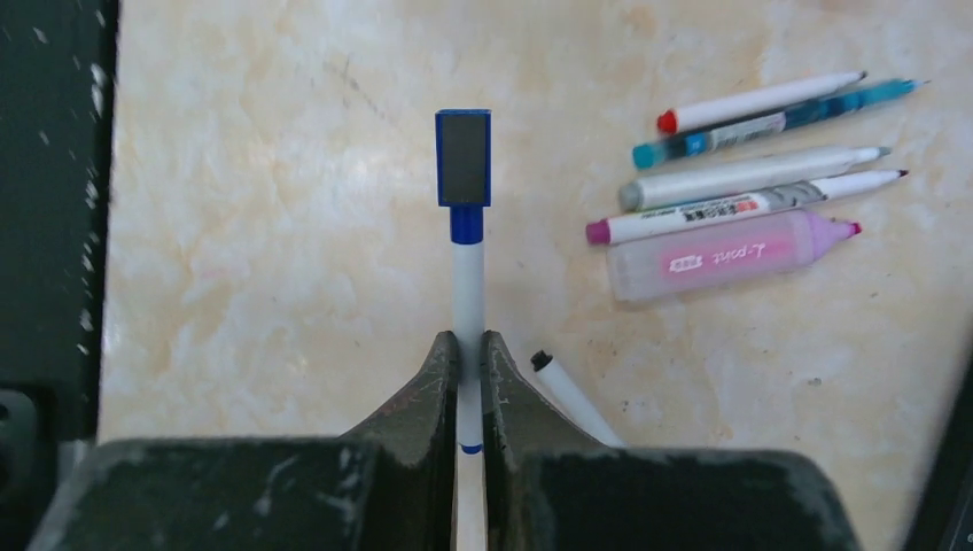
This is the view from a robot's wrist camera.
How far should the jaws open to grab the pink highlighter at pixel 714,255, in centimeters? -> 2.2 centimeters
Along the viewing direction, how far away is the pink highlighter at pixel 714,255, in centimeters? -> 19.3 centimeters
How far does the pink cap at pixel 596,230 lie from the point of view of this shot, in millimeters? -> 197 millimeters
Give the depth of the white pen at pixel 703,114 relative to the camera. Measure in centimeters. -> 19.5 centimeters
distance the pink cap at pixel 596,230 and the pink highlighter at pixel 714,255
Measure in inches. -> 1.8 inches
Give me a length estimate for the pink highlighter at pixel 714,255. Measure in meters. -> 0.103 meters
